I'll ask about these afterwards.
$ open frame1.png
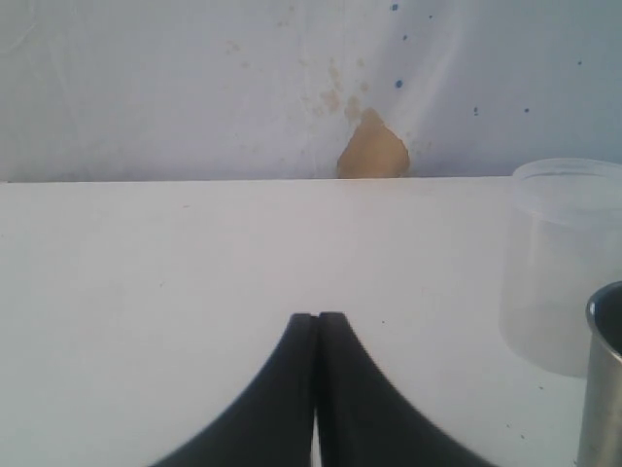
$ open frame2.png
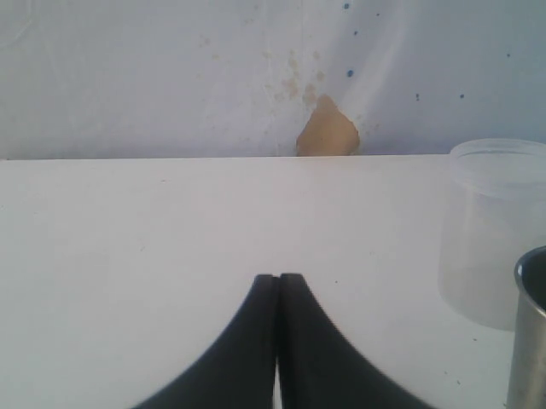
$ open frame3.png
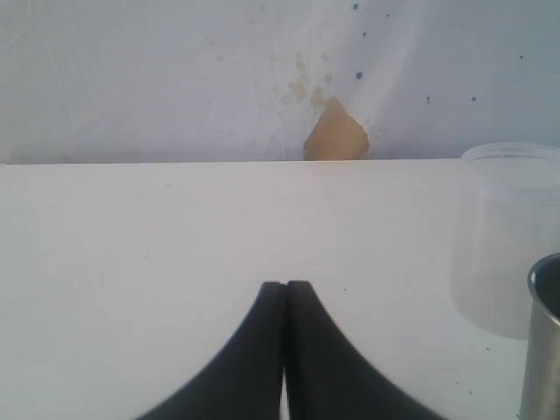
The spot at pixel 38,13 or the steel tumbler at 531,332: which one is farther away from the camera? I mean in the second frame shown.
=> the spot at pixel 38,13
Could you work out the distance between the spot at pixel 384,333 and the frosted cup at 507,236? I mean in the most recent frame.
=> 0.126 m
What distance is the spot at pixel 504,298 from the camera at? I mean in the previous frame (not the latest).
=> 0.344 m
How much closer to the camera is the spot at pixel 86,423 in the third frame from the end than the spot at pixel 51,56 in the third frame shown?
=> 0.371 m
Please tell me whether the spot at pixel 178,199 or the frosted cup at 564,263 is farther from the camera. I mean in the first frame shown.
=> the spot at pixel 178,199
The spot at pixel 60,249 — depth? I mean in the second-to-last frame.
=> 0.495 m
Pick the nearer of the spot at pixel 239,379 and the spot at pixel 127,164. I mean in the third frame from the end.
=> the spot at pixel 239,379
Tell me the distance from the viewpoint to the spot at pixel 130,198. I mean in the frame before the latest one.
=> 0.607 m
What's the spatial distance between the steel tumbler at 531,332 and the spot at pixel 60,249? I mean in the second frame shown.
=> 0.469 m
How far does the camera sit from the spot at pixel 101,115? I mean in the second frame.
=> 0.745 m
